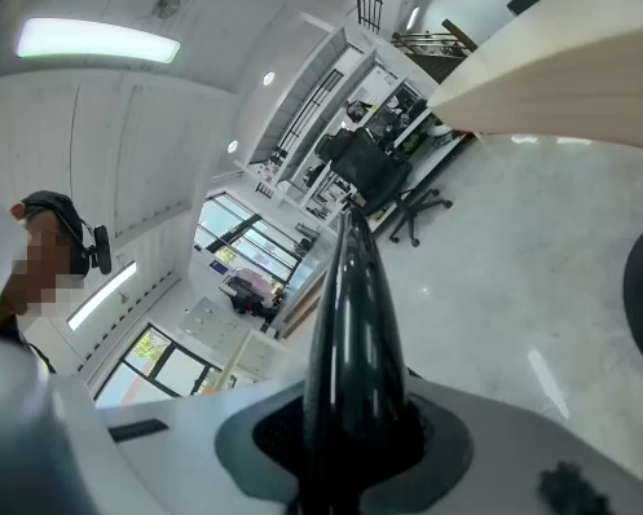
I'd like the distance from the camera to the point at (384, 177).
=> 170.0 cm, roughly.
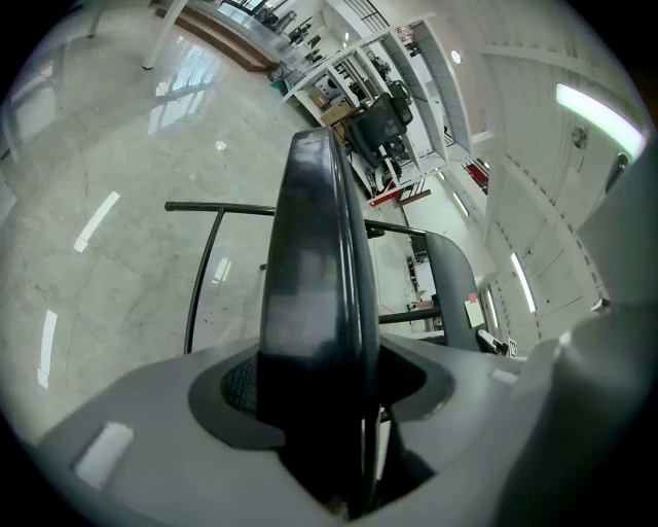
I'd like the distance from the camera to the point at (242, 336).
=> 51.0 cm, roughly.
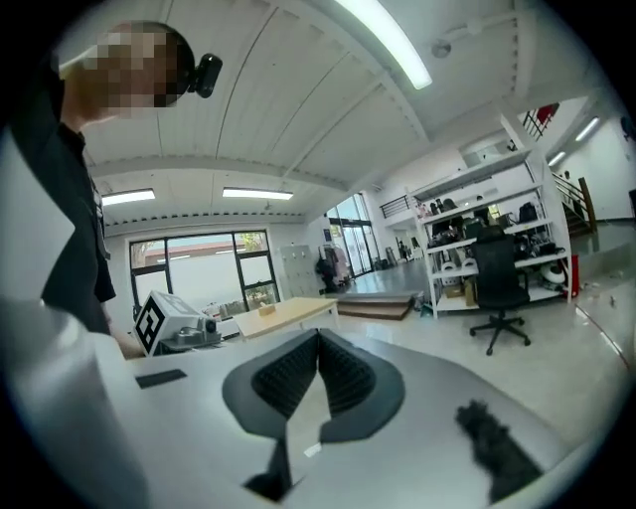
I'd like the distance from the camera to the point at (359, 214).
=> 712.9 cm, roughly.
